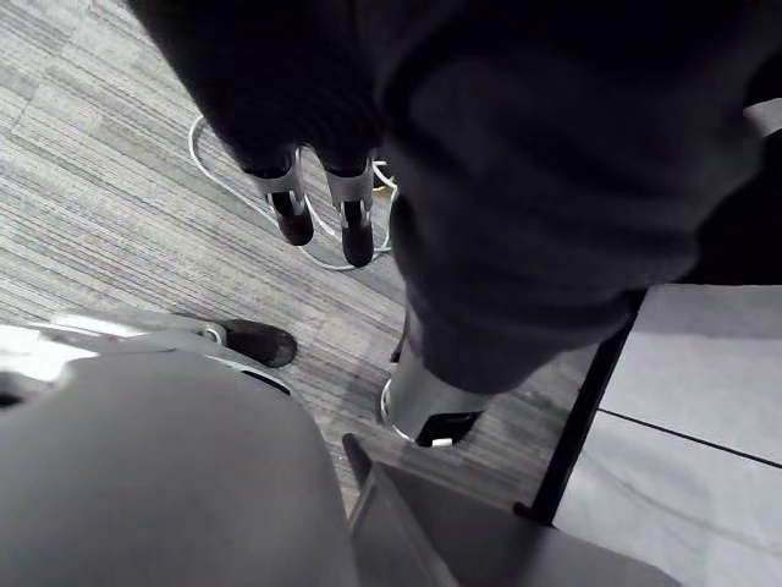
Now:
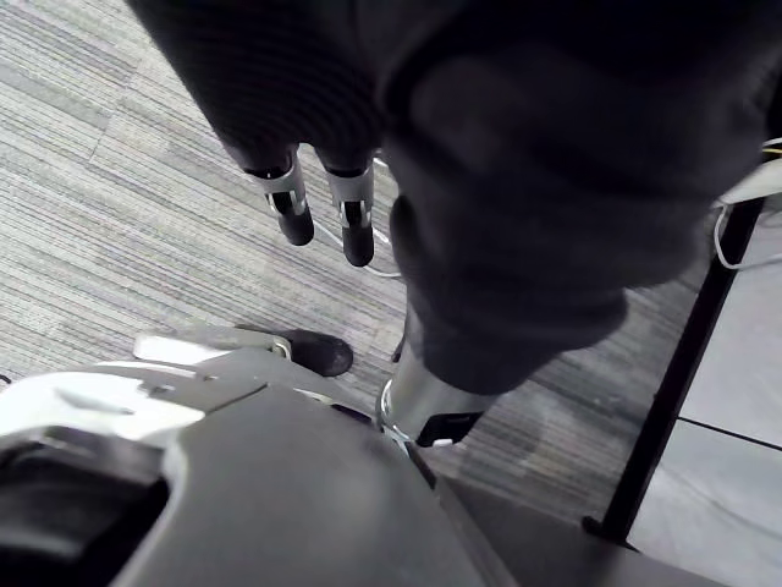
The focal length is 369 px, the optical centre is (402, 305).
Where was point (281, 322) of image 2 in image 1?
[221, 311]
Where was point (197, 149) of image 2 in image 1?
[133, 126]
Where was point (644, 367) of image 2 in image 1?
[570, 364]
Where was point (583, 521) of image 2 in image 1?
[514, 507]
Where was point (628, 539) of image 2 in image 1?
[553, 522]
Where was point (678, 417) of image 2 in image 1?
[598, 409]
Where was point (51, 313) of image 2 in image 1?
out of view
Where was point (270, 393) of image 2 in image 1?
[177, 354]
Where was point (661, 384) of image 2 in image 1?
[585, 380]
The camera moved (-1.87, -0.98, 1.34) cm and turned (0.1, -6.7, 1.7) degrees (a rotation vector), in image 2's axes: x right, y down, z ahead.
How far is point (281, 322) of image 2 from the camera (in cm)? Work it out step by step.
Match in image 1: (221, 311)
Lens distortion: small
Without the rotation = (221, 311) rotated by (-0.1, 6.7, -1.7) degrees = (272, 316)
Shift in x = 272 - 281 = -9 px, too small to triangulate
Estimated depth ≈ 58.8 cm
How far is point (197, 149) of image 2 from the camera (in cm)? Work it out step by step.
Match in image 1: (133, 126)
Lens distortion: small
Without the rotation = (133, 126) rotated by (-0.1, 6.7, -1.7) degrees = (190, 147)
Shift in x = 190 - 197 = -7 px, too small to triangulate
Estimated depth ≈ 55.1 cm
